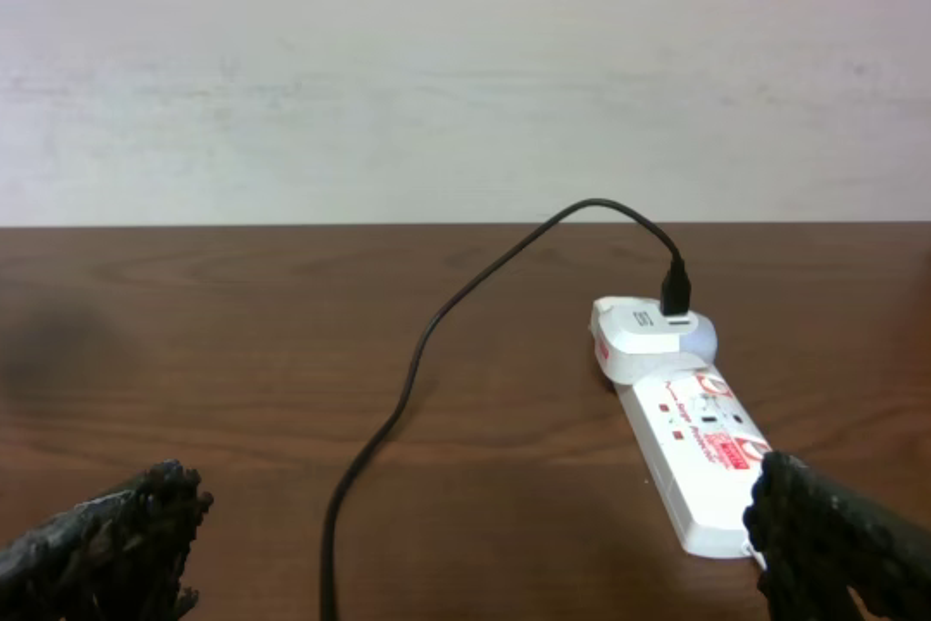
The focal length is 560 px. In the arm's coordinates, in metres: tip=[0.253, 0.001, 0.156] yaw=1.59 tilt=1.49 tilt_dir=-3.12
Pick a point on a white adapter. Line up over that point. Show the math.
White adapter: pixel (699, 437)
Spot straight below the gripper: below the image
Error right in the image ≈ 0.123 m
Error up in the image ≈ 0.166 m
Image right, in the arm's axes = (cos(yaw), sin(yaw)) = (cos(1.59), sin(1.59)) = (-0.019, 1.000)
Image up, in the arm's axes = (-sin(yaw), cos(yaw)) = (-1.000, -0.019)
Move = error right · image right + error up · image up = 0.123 · (-0.019, 1.000) + 0.166 · (-1.000, -0.019) = (-0.168, 0.120) m
New position = tip + move = (0.253, 0.001) + (-0.168, 0.120) = (0.085, 0.121) m
Distance to move = √((-0.168)² + 0.120²) = 0.206 m
Lined up to begin with (within 0.02 m)? 0.206 ≥ 0.02, so no
